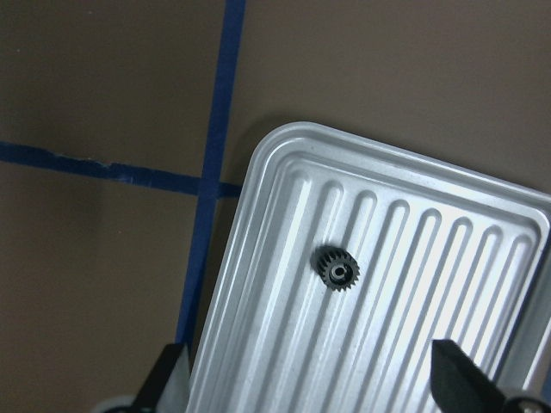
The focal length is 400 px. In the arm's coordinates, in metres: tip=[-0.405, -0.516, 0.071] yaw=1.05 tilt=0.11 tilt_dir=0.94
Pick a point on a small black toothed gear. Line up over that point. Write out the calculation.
Small black toothed gear: at (337, 268)
Going straight down, the gripper lands at: (285, 292)
Error right in the image ≈ 0.030 m
Error up in the image ≈ 0.015 m
Image right, in the arm's axes = (cos(yaw), sin(yaw)) = (cos(1.05), sin(1.05)) = (0.498, 0.867)
Image up, in the arm's axes = (-sin(yaw), cos(yaw)) = (-0.867, 0.498)
Move = error right · image right + error up · image up = 0.030 · (0.498, 0.867) + 0.015 · (-0.867, 0.498) = (0.002, 0.033) m
Goal = tip + move = (-0.405, -0.516) + (0.002, 0.033) = (-0.403, -0.483) m
Distance to move = √(0.002² + 0.033²) = 0.033 m
Lined up to begin with (within 0.02 m)? 0.033 ≥ 0.02, so no
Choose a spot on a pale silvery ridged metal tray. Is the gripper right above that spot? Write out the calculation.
Pale silvery ridged metal tray: at (446, 240)
Going straight down, the gripper lands at: (285, 292)
Error right in the image ≈ 0.095 m
Error up in the image ≈ 0.028 m
Image right, in the arm's axes = (cos(yaw), sin(yaw)) = (cos(1.05), sin(1.05)) = (0.498, 0.867)
Image up, in the arm's axes = (-sin(yaw), cos(yaw)) = (-0.867, 0.498)
Move = error right · image right + error up · image up = 0.095 · (0.498, 0.867) + 0.028 · (-0.867, 0.498) = (0.023, 0.096) m
Goal = tip + move = (-0.405, -0.516) + (0.023, 0.096) = (-0.382, -0.420) m
Distance to move = √(0.023² + 0.096²) = 0.099 m
Lined up (within 0.02 m)? 0.099 ≥ 0.02, so no
